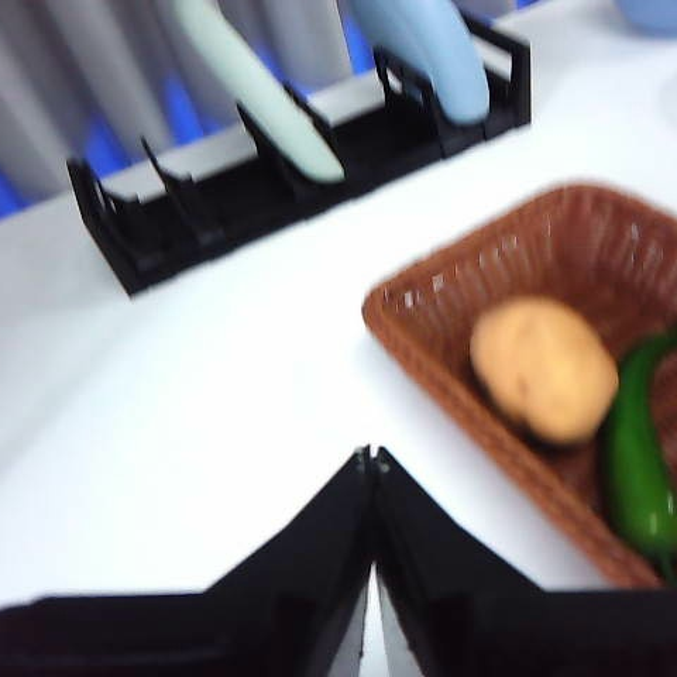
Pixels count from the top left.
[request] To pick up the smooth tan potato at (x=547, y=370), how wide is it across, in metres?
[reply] 0.082 metres
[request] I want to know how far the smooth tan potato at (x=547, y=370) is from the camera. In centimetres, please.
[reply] 32.1 centimetres
